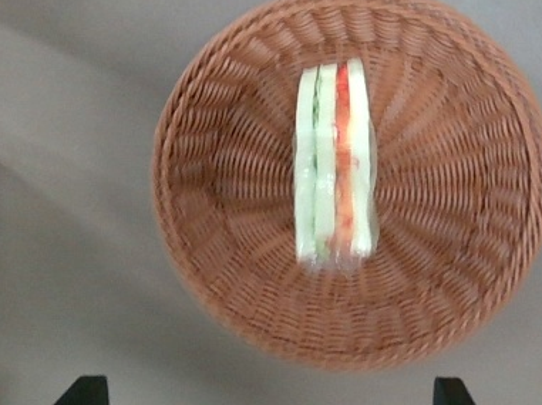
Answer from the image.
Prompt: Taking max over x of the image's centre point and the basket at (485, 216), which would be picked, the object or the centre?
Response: The object.

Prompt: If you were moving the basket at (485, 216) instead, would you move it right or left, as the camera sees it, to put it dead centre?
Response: Left.

